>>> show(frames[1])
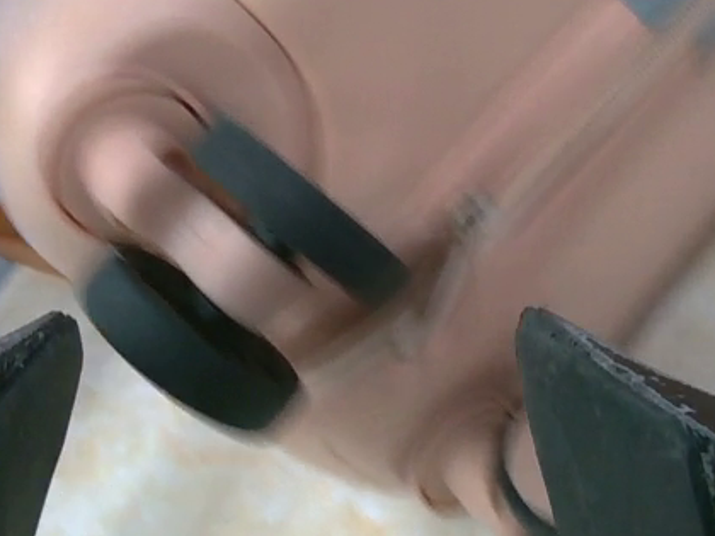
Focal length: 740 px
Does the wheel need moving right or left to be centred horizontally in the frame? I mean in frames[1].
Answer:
right
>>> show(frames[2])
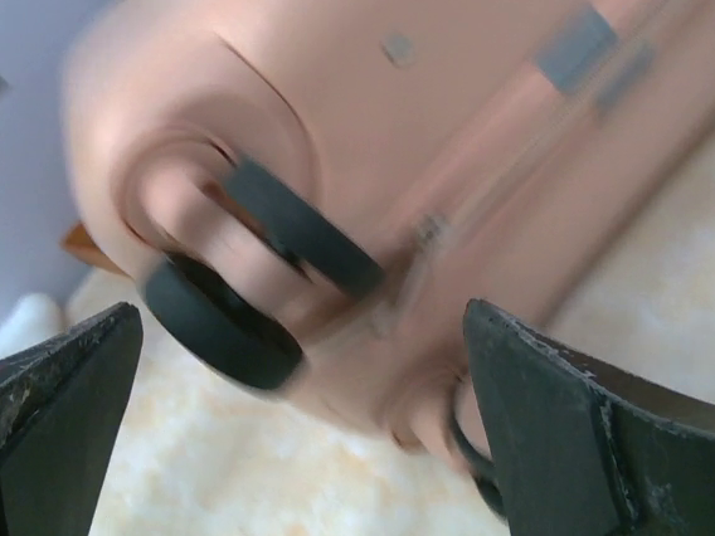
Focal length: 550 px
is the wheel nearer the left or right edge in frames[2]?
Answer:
left
